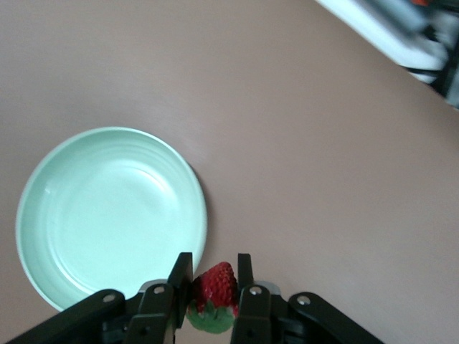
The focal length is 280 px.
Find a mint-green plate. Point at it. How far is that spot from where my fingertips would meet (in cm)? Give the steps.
Where the fingertips would meet: pixel (214, 280), depth ≈ 16.4 cm
Mint-green plate: pixel (112, 206), depth ≈ 30.5 cm
Forward = object depth − fingertip depth = 30.5 − 16.4 = 14.1 cm
Right of the fingertips ≈ -12.1 cm
Down from the fingertips ≈ -2.8 cm
Distance = √(forward² + right² + down²) = √(14.1² + (-12.1)² + (-2.8)²) = 18.8 cm
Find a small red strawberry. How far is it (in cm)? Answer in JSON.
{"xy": [212, 307], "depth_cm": 13.1}
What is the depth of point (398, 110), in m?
0.305
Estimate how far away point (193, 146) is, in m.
0.315
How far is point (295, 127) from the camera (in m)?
0.310
